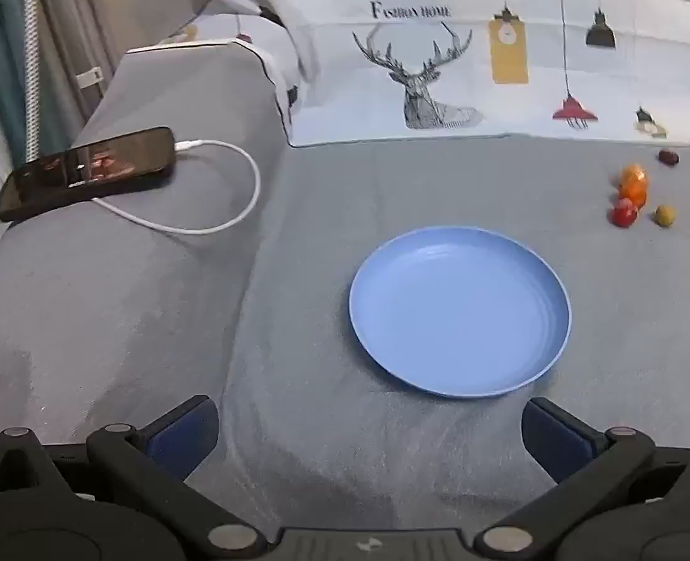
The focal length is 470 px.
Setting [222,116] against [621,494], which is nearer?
[621,494]

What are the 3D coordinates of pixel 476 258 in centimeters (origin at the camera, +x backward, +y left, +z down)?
(-45.6, -13.1, -2.3)

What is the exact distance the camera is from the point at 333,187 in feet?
1.914

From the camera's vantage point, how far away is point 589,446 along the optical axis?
0.309 ft

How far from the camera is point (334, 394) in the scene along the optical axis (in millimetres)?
380

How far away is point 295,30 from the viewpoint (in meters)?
0.645

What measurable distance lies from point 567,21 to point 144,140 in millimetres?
665

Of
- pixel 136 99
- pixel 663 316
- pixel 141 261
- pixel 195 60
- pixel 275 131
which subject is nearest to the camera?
pixel 141 261

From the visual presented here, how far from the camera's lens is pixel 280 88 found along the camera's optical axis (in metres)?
0.599

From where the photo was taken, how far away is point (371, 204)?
0.550 meters

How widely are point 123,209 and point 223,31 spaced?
41.5 cm

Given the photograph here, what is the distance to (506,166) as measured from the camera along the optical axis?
58.1 cm

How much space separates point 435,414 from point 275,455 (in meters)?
0.131

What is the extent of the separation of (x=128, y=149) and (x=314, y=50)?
41.4 centimetres

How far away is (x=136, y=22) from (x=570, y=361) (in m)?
0.874

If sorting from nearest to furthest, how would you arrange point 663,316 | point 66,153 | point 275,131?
1. point 66,153
2. point 663,316
3. point 275,131

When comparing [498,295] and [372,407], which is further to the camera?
[498,295]

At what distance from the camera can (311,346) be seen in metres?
0.416

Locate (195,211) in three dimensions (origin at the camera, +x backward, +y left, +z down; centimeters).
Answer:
(-35.9, 12.0, -5.5)

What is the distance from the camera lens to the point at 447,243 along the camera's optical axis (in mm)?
469

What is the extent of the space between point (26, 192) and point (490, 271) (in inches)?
17.04

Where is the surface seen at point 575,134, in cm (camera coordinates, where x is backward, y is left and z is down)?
(-62.5, -34.7, -22.5)

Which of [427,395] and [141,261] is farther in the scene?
[427,395]
